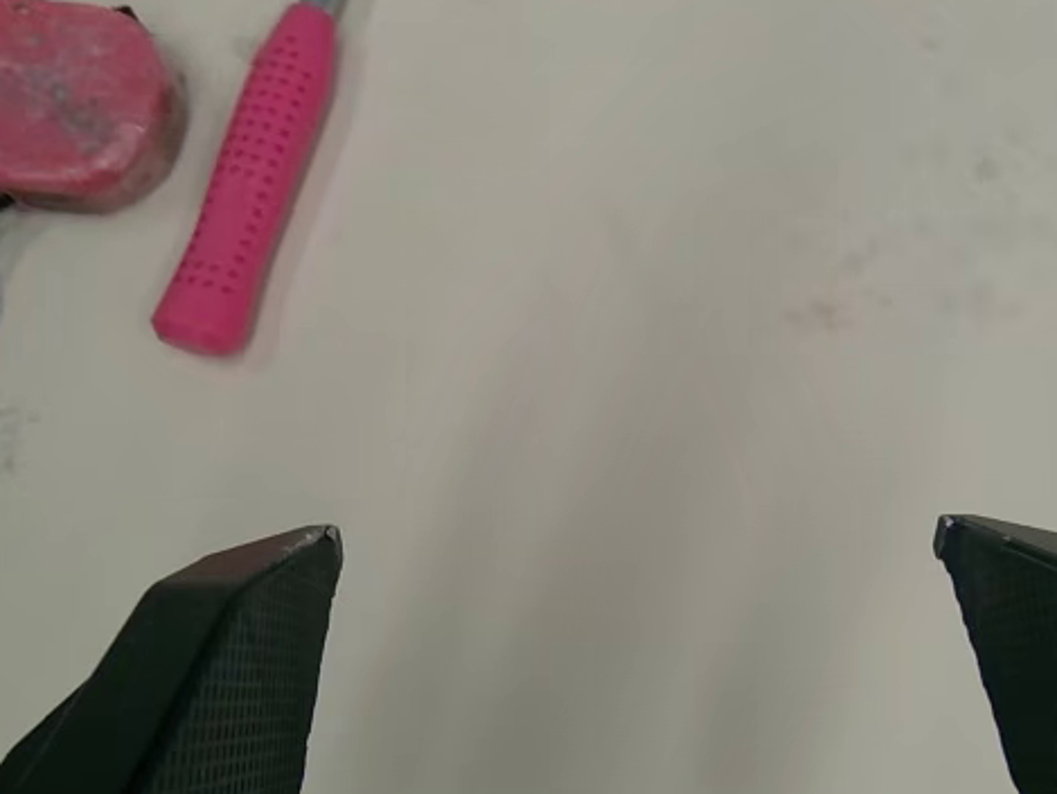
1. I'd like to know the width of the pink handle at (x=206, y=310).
21 mm.
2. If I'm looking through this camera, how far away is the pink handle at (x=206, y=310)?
227 mm.
